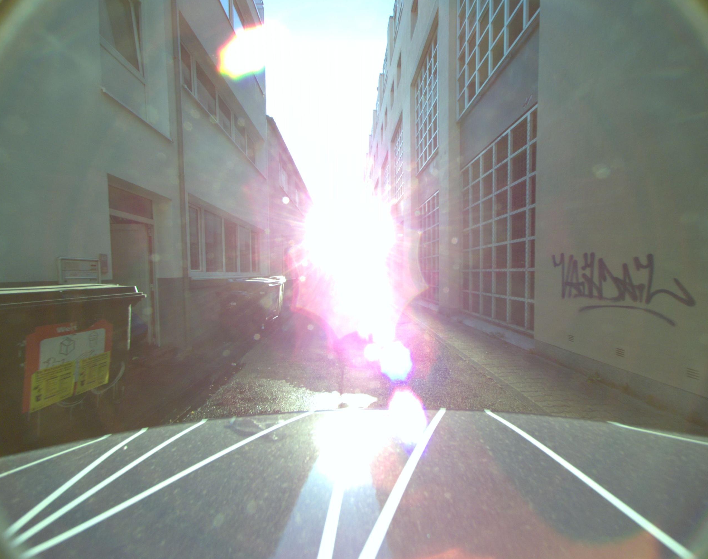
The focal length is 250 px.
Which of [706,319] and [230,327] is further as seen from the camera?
[230,327]

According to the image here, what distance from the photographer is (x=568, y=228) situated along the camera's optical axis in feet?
11.5

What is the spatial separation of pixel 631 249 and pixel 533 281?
1.81m

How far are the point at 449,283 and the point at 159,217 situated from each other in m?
7.17

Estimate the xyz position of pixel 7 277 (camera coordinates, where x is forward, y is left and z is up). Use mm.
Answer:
(2331, 3108, 17)

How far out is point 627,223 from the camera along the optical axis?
2.78 meters

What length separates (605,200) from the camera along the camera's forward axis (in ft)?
9.85

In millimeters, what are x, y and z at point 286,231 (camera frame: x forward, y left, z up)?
(12353, 3223, 2318)

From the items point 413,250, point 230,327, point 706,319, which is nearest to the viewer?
point 706,319

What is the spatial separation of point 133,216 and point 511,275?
23.4 ft

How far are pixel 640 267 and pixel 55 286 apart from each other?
6143 millimetres

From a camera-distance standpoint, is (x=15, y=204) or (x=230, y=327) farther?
(x=230, y=327)

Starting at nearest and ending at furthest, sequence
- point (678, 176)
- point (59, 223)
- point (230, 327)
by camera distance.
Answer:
point (678, 176) < point (59, 223) < point (230, 327)

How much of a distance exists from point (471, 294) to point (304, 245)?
12146mm

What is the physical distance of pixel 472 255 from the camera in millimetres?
7070

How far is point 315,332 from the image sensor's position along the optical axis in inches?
288

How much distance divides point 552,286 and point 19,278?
20.7 ft

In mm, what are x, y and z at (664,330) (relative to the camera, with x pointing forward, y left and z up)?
(2473, -3080, -512)

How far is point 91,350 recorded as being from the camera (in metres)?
2.23

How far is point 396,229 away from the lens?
17241 mm

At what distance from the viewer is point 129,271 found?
14.0ft

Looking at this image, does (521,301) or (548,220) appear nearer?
(548,220)

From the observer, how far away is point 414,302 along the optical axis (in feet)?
40.0
